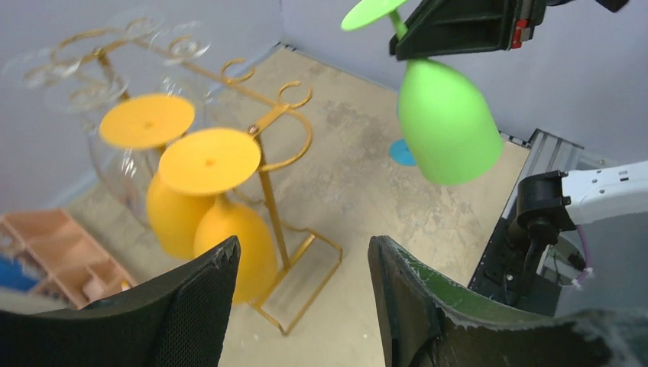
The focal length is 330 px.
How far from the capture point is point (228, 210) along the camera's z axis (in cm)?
28.7

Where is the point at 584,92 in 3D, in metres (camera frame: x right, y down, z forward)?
(0.488, -0.181, 0.621)

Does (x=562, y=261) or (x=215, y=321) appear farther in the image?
(x=562, y=261)

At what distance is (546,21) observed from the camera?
581 mm

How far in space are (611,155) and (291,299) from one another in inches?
27.68

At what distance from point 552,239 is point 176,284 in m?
0.536

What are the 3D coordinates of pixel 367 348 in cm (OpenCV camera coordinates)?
(5.7, 23.9, 48.5)

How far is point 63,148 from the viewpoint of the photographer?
0.611 metres

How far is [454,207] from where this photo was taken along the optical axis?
625mm

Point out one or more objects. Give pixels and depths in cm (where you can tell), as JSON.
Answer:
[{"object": "gold wire rack", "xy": [271, 199]}, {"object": "green bowl", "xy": [447, 115], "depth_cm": 26.6}]

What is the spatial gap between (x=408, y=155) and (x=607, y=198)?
34.9 cm

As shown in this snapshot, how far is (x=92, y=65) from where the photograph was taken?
365 mm

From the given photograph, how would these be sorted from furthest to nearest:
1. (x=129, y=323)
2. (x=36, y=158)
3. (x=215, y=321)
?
(x=36, y=158) > (x=215, y=321) > (x=129, y=323)

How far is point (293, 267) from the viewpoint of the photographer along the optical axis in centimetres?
55.8

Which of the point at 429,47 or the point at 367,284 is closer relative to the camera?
the point at 429,47

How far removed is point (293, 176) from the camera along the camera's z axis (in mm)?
673

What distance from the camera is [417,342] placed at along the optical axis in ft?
0.287

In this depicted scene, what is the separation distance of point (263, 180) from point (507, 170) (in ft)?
1.814
